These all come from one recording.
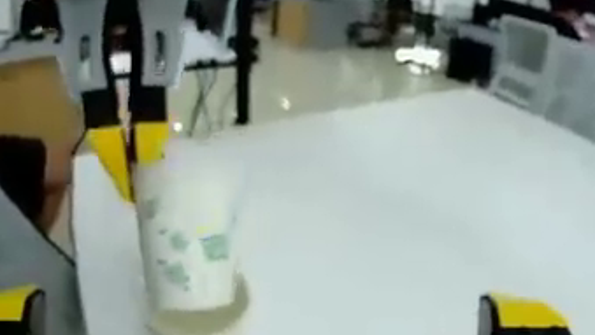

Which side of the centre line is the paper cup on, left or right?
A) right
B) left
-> B)
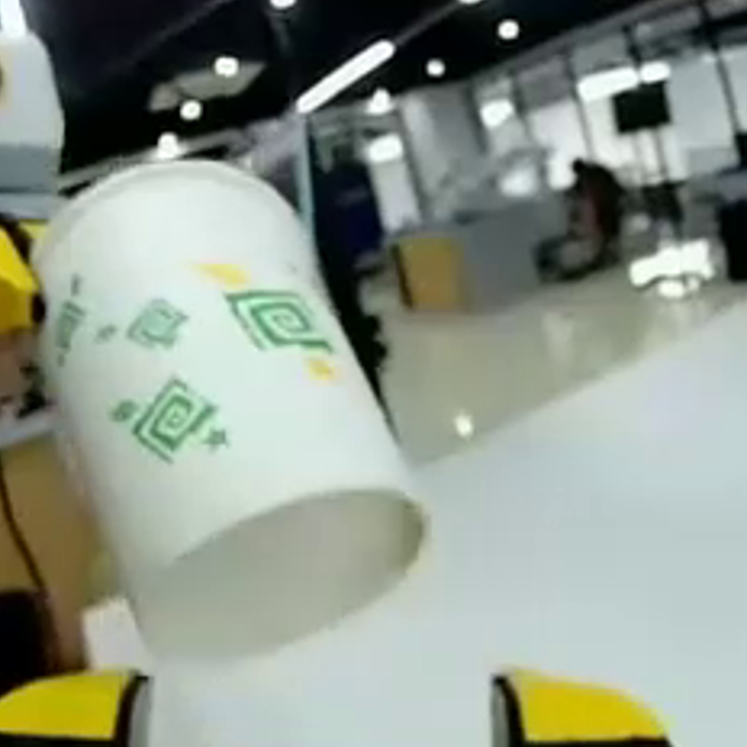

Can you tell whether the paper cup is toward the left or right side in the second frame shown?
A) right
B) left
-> B)
